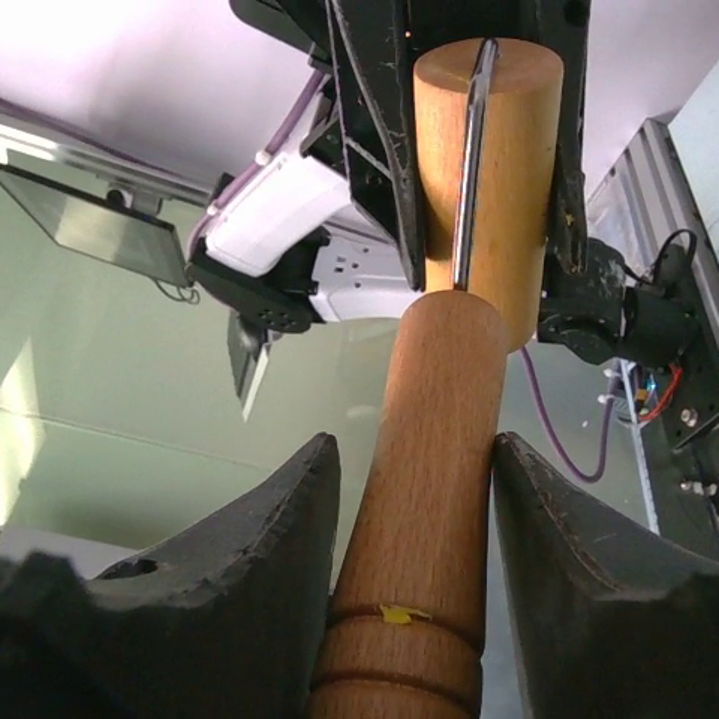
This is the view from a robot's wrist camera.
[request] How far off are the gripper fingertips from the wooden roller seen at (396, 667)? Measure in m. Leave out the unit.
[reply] 0.060
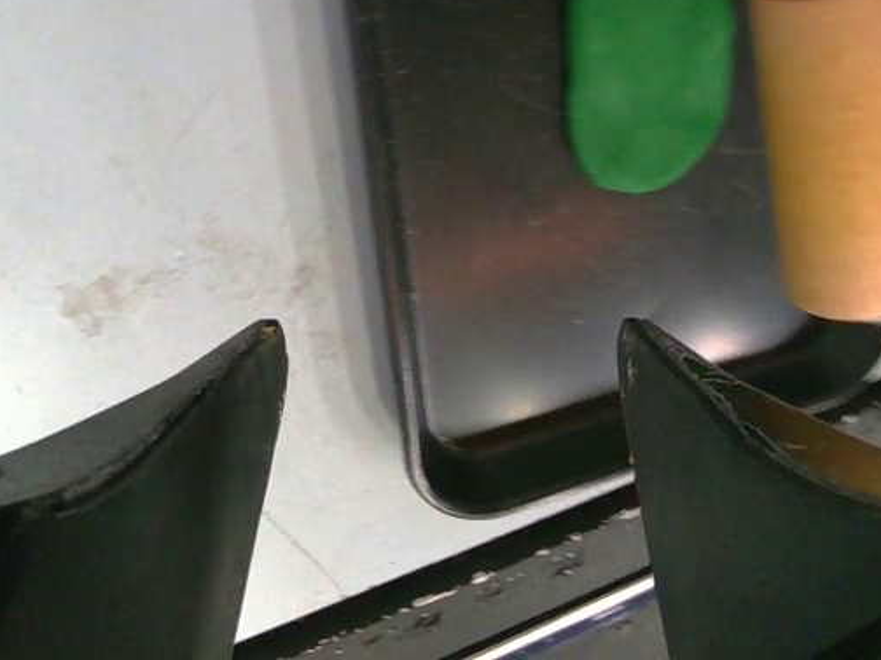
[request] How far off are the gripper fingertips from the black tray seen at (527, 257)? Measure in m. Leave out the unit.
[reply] 0.150
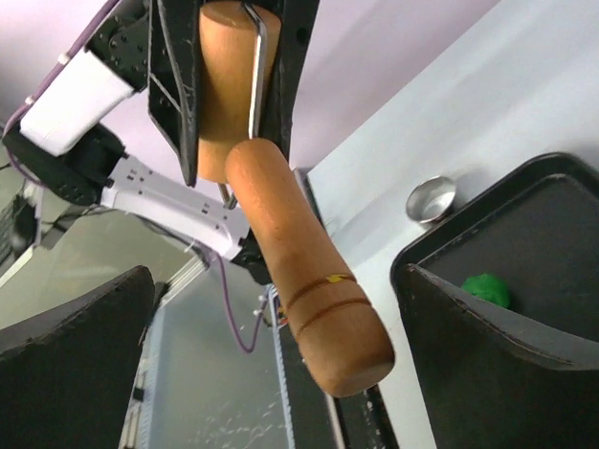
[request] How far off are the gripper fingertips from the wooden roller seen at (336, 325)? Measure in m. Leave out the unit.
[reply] 0.034
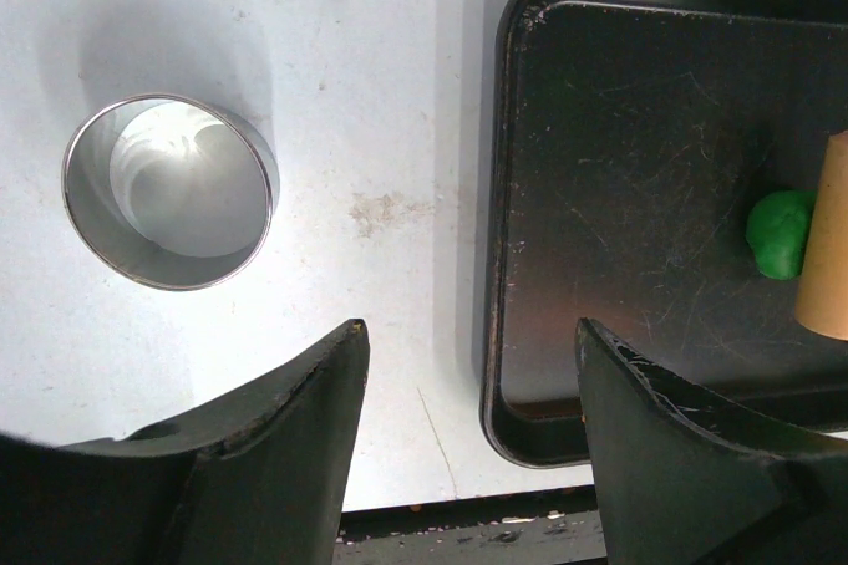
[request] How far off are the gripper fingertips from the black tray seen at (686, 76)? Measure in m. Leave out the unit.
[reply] 0.186
